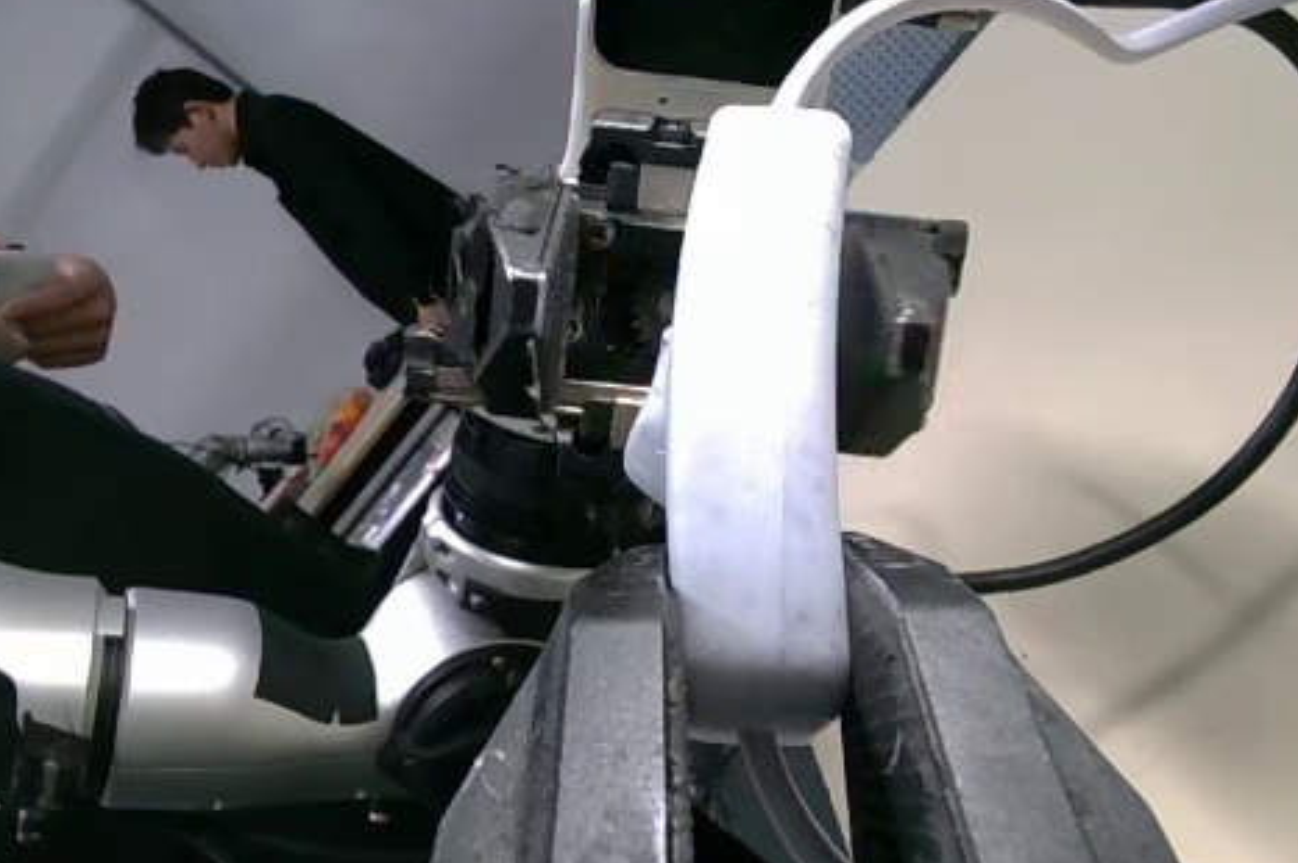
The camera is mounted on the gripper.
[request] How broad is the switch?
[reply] 13 mm
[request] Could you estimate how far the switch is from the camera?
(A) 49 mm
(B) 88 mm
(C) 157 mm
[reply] (B)
